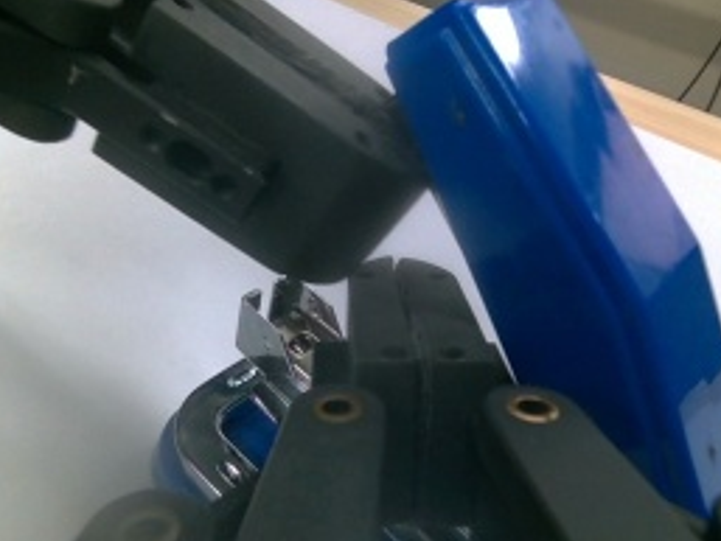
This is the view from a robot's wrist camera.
Please compare the stapler near (x=231, y=433) and the point at (x=4, y=152) and say which is nearer to the camera. Answer in a sentence. Answer: Between the point at (x=4, y=152) and the stapler near (x=231, y=433), the nearer to the camera turns out to be the stapler near (x=231, y=433).
Quick one: depth of the point at (x=691, y=7)? Answer in a sentence. Answer: The picture puts the point at (x=691, y=7) at a depth of 45.2in.
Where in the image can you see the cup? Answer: I don't see the cup anywhere in the frame.
is the camera less than 10in away from the point at (x=394, y=253)
Yes or no? Answer: Yes.
